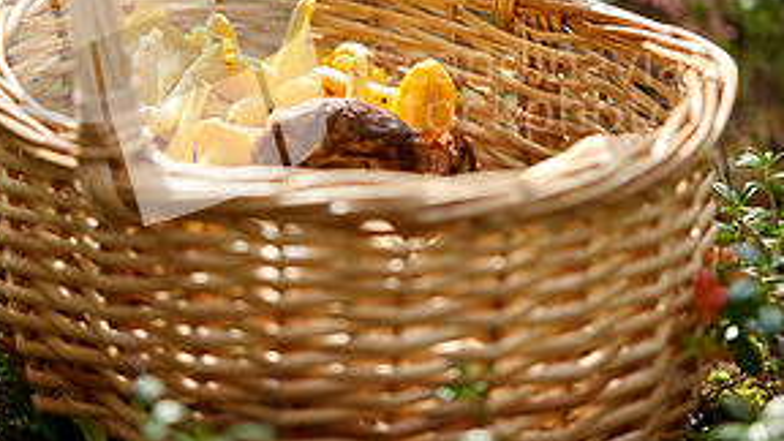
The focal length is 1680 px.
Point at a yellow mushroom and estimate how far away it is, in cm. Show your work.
Location: (426, 99)
Opposite edges: (426, 61), (428, 140)
Size in the image = √((428 − 426)² + (140 − 61)²) = 79 px
True size ≈ 4.5 cm
Distance = focal length × true size / size in the image = 1680 × 4.5 / 79 = 95.7 cm
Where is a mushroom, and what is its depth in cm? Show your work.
Location: (341, 137)
Opposite edges: (259, 134), (423, 142)
Size in the image = √((423 − 259)² + (142 − 134)²) = 164 px
True size ≈ 8.6 cm
Distance = focal length × true size / size in the image = 1680 × 8.6 / 164 = 88.1 cm
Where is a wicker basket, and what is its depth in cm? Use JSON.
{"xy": [352, 249], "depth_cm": 74.3}
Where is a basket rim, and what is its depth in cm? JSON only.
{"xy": [371, 189], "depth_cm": 75.0}
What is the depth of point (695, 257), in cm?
80.9
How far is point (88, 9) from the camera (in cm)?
75.3
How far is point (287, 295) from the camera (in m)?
0.772
